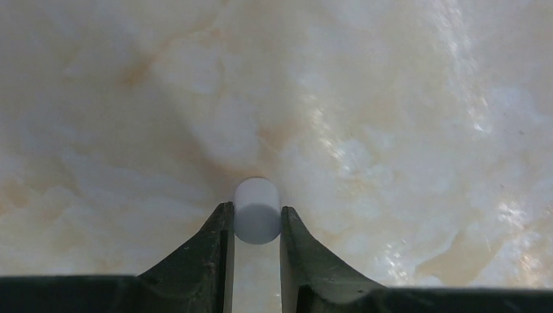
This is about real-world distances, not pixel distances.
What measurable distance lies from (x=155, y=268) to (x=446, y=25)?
127mm

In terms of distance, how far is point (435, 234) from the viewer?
0.165 metres

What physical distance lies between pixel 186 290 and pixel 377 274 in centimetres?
13.2

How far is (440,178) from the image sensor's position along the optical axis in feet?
0.508

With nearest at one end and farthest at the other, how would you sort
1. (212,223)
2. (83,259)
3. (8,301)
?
(8,301) < (212,223) < (83,259)

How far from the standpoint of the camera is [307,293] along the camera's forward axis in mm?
70

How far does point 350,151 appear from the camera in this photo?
14.8 cm

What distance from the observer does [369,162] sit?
150 mm

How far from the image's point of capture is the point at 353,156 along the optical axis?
14.9cm

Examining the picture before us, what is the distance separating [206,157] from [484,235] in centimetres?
13.3

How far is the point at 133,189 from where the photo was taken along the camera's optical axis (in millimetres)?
149

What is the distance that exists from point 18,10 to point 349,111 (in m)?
0.127

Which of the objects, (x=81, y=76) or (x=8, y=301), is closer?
(x=8, y=301)

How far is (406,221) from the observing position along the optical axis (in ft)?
0.532

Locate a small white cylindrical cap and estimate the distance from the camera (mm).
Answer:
(256, 205), 133 mm

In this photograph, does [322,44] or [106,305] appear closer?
[106,305]

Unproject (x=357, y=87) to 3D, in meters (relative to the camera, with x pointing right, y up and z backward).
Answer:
(0.031, 0.026, -0.139)

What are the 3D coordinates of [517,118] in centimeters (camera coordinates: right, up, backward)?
(9.7, 1.5, -14.7)
